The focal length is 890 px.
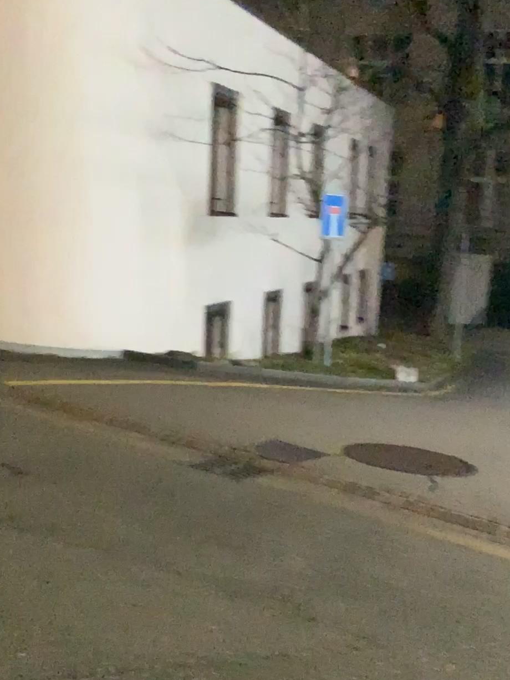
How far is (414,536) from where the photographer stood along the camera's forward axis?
4800mm

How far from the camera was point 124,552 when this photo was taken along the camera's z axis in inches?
167

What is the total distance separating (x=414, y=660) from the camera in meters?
3.37

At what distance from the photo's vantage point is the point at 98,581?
12.7 ft

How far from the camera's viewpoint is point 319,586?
4.03 meters

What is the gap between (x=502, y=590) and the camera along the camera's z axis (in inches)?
163

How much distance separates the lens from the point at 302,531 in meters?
4.74

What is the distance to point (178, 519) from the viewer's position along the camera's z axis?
15.6 ft

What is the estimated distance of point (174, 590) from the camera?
3852mm
